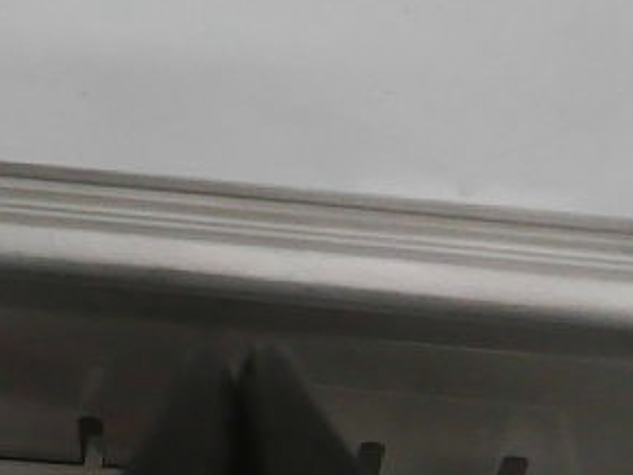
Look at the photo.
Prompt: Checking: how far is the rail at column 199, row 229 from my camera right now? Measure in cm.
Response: Roughly 19 cm.

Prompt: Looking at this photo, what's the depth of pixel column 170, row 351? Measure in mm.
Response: Roughly 261 mm.

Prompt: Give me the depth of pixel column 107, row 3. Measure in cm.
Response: Roughly 19 cm.

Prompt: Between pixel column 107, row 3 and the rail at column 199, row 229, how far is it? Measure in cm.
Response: Roughly 4 cm.

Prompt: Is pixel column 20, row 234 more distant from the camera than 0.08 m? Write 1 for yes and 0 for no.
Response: 1

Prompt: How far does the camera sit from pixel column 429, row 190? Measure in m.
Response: Roughly 0.19 m.

